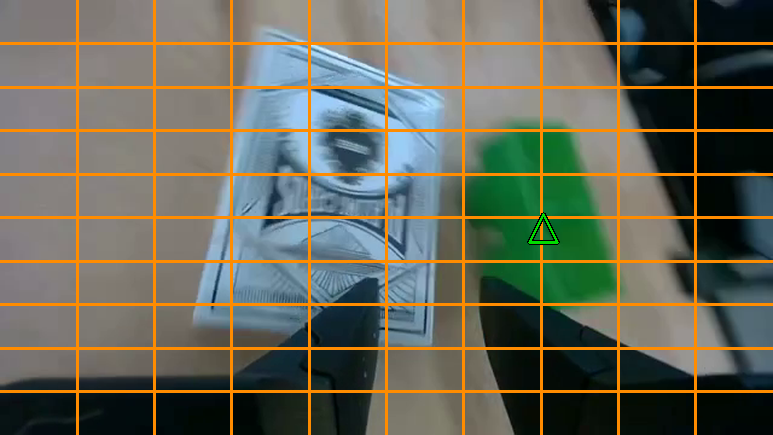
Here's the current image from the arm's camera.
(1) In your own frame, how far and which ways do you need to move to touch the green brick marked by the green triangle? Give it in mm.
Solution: right: 40, up: 11 and forward: 21
